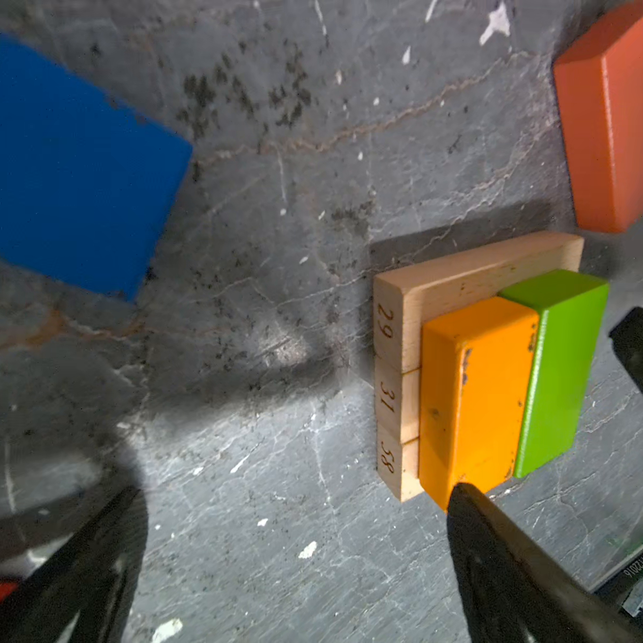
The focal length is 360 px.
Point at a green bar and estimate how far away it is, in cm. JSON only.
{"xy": [558, 367], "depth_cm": 10.9}
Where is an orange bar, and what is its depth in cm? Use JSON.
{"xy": [475, 390], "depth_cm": 9.7}
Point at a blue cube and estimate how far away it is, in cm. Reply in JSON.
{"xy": [64, 166], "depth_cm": 5.7}
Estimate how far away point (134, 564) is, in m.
0.092
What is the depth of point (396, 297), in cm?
9.8
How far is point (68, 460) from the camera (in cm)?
8.7
